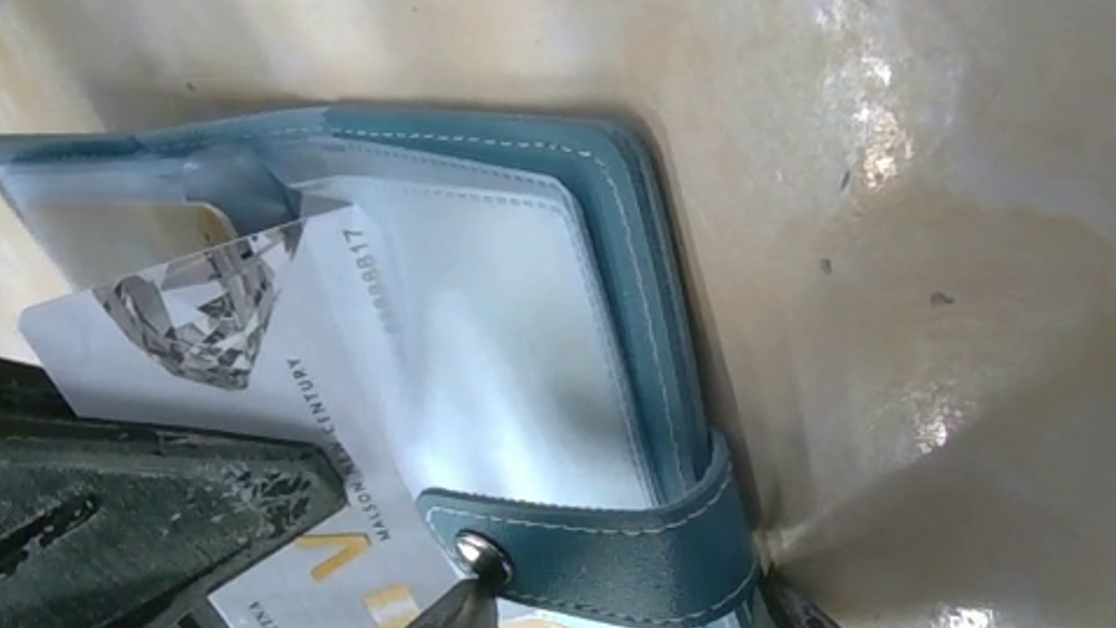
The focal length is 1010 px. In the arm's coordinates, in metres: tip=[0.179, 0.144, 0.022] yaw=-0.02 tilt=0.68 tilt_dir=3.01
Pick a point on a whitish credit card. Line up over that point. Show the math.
Whitish credit card: pixel (194, 332)
Where the gripper would land: (625, 596)
Offset right in the picture ≈ -0.066 m
Offset up in the picture ≈ 0.028 m
Picture right, in the arm's axes = (cos(yaw), sin(yaw)) = (cos(-0.02), sin(-0.02)) = (1.000, -0.020)
Picture up, in the arm's axes = (-sin(yaw), cos(yaw)) = (0.020, 1.000)
Move = offset right · picture right + offset up · picture up = -0.066 · (1.000, -0.020) + 0.028 · (0.020, 1.000) = (-0.065, 0.029) m
Goal = tip + move = (0.179, 0.144) + (-0.065, 0.029) = (0.114, 0.173) m
Length of the move = √((-0.065)² + 0.029²) = 0.071 m
Lined up to begin with (within 0.02 m)? 0.071 ≥ 0.02, so no
